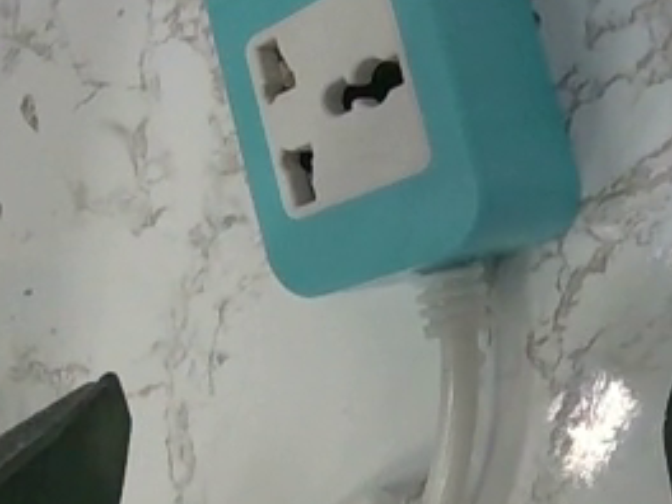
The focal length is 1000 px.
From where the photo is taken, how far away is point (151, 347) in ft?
0.842

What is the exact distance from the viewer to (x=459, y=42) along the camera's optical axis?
155mm

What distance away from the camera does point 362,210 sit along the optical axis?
0.544ft

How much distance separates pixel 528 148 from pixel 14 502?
0.095 meters

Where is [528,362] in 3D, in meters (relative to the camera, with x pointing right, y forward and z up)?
(0.036, 0.183, -0.021)

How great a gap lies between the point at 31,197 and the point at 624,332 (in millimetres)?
180

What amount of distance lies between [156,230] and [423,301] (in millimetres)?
94

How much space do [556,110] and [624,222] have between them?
23 millimetres

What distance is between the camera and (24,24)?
280 millimetres

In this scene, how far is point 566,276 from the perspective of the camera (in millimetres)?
176

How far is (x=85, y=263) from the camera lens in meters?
0.272

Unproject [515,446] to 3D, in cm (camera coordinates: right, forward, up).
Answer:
(3.4, 18.6, -3.7)

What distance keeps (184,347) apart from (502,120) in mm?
119

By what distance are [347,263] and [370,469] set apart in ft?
0.201

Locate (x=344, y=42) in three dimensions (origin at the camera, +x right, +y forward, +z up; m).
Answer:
(0.002, 0.165, 0.035)

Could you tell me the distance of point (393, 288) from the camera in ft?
0.664

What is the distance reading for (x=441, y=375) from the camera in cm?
18.4

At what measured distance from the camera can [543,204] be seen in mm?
163
